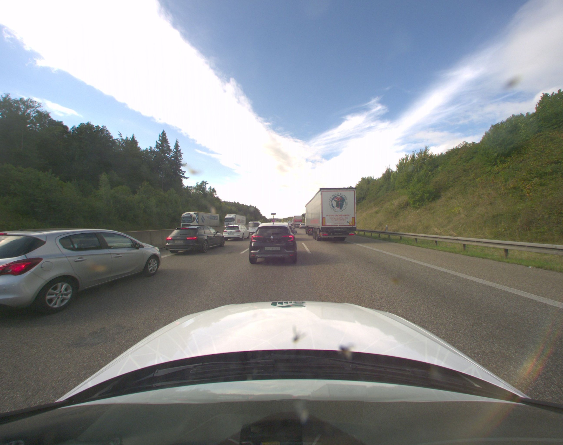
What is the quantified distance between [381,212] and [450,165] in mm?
11382

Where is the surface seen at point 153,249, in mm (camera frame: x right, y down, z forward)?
(-3987, 833, 6345)

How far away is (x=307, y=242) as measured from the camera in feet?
54.1

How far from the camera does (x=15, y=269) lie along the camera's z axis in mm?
3374

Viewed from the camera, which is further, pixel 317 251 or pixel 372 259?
pixel 317 251

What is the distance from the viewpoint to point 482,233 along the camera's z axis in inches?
524

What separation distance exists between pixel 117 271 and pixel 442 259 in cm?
1068

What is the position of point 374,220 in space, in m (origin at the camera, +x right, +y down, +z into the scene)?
(14.50, -0.15, 34.32)

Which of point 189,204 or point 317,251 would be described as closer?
point 317,251

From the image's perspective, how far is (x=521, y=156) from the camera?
19.0m

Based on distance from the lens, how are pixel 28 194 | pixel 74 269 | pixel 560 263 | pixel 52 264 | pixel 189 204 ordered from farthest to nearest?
pixel 189 204
pixel 28 194
pixel 560 263
pixel 74 269
pixel 52 264

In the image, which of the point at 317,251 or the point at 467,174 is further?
the point at 467,174

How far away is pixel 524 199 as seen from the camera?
14.3 meters

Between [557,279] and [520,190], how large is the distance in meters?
14.2

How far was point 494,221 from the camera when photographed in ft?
45.2

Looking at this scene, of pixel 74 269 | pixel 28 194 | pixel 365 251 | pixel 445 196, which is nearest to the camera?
pixel 74 269

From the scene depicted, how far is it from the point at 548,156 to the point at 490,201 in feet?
15.6

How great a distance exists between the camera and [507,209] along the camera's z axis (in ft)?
47.8

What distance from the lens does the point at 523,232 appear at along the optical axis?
11087 millimetres

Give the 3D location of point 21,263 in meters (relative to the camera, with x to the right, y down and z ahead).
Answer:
(-4.33, 0.67, 3.46)

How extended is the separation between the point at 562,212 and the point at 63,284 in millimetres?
18301

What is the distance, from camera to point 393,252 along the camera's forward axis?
1054cm

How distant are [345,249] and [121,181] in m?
72.7
